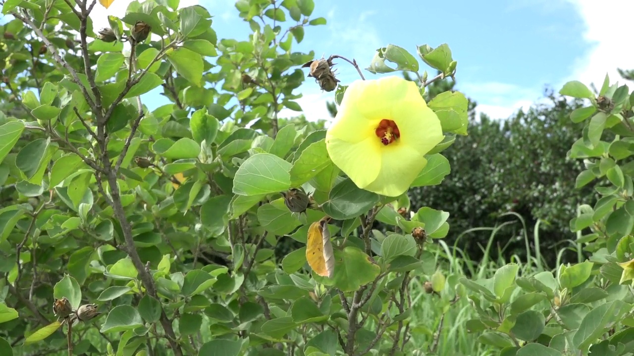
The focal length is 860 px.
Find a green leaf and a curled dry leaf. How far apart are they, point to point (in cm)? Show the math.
Green leaf: pixel (262, 175), depth ≈ 61.6 cm
Curled dry leaf: pixel (320, 249), depth ≈ 64.4 cm
Offset across the image ≈ 6.9 cm
Depth offset = 64.4 - 61.6 = 2.8 cm
Straight-line distance = sqrt(offset across the image^2 + depth offset^2) = sqrt(6.9^2 + 2.8^2) = 7.4 cm
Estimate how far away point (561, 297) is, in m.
0.818
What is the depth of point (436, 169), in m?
0.656
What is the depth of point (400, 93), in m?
0.592
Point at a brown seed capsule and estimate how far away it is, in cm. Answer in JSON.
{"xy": [323, 73], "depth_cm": 69.5}
